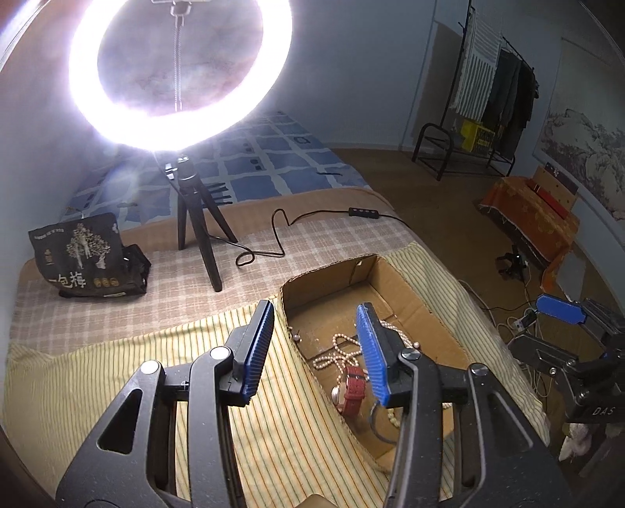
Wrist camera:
From the camera's point of view, is the spot at pixel (416, 213) or the spot at pixel (282, 279) farther away? Reply in plain English. -> Comparing the spot at pixel (416, 213) and the spot at pixel (282, 279), the more distant object is the spot at pixel (416, 213).
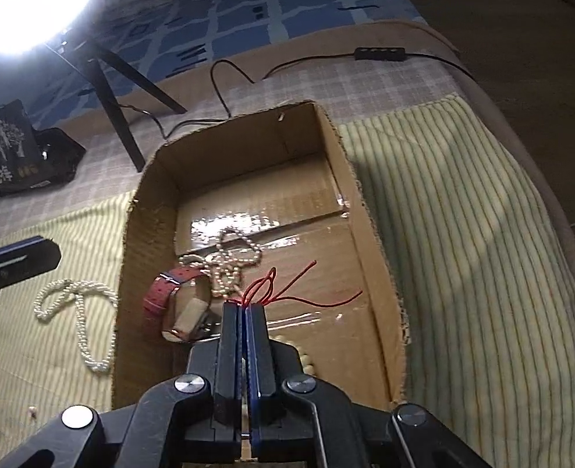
From the camera's point of view, is the spot at pixel (381, 323) or the spot at pixel (208, 128) farther away? Reply in plain English. -> Comparing the spot at pixel (381, 323) and the spot at pixel (208, 128), the more distant object is the spot at pixel (208, 128).
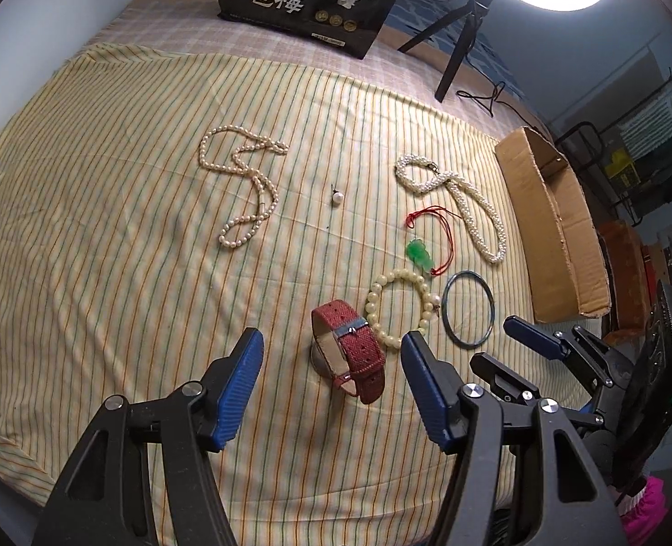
From the camera's point of view, is the spot at pixel (323, 182) or the spot at pixel (357, 399) farther away? Reply in plain English. -> Comparing the spot at pixel (323, 182) and the spot at pixel (357, 399), the more distant object is the spot at pixel (323, 182).
